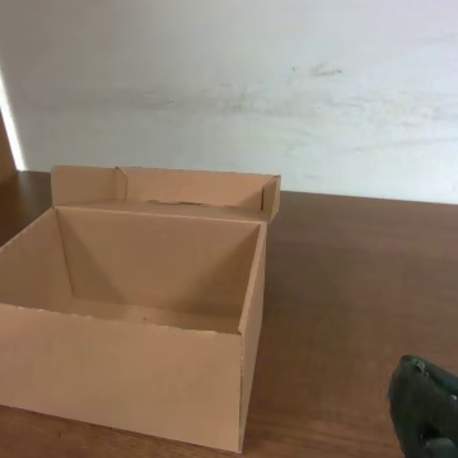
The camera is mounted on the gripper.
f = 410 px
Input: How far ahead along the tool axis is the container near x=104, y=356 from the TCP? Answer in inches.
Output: Roughly 4.7 inches.
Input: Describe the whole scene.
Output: An open, empty-looking cardboard box sits on a dark brown wooden surface, with its lid folded back. Behind it is a pale wall with some scuff marks. Part of a black object, probably the gripper, shows at the lower right edge.
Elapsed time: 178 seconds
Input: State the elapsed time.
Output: The elapsed time is 178 seconds.
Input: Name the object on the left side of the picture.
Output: An open cardboard box
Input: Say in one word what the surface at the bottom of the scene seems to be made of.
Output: Wood
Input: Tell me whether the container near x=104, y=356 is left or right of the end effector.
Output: Left.
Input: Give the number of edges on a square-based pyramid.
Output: Eight edges
